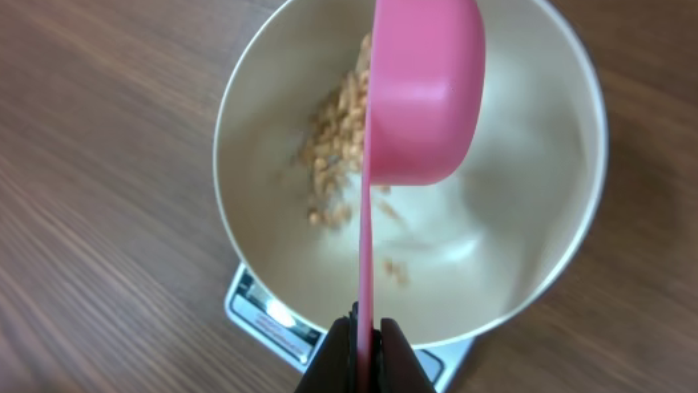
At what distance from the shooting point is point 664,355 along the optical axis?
227 mm

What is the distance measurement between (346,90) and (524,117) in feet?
0.320

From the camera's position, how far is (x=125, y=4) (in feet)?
1.213

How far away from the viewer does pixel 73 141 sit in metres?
0.381

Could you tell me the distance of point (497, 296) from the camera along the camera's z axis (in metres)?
0.177

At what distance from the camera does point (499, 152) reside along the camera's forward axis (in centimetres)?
22.2

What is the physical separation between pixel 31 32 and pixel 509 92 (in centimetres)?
43.7

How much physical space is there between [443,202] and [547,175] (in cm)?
5.7

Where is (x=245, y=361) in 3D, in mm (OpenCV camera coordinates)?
(-73, 117, 312)

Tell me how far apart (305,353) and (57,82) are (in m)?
0.329

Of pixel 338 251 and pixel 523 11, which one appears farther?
pixel 338 251

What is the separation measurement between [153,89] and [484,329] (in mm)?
316

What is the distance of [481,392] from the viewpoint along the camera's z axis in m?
0.257

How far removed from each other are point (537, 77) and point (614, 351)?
16.1 centimetres

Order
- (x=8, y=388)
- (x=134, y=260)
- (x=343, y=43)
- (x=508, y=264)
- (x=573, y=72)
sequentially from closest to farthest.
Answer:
(x=573, y=72)
(x=508, y=264)
(x=343, y=43)
(x=134, y=260)
(x=8, y=388)

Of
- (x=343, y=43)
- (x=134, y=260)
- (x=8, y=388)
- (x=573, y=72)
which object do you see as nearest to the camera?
(x=573, y=72)

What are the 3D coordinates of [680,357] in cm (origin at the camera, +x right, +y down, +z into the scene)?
(17.7, 8.6, 22.4)

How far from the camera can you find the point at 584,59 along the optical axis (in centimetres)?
15.2

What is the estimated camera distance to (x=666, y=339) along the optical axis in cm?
22.7

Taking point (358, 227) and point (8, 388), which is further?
point (8, 388)

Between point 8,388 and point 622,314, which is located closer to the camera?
point 622,314

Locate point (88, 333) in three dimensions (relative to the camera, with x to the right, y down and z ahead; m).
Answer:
(-0.213, 0.112, 0.363)

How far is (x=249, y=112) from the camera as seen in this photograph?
0.220 metres
